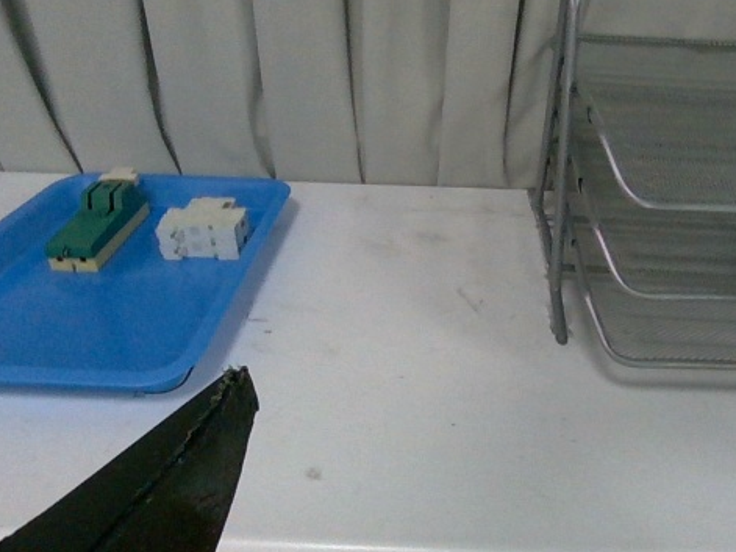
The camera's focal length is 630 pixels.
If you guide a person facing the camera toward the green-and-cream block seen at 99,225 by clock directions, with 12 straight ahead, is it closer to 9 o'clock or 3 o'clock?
3 o'clock

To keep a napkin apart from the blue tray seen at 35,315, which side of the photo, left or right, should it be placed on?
Right

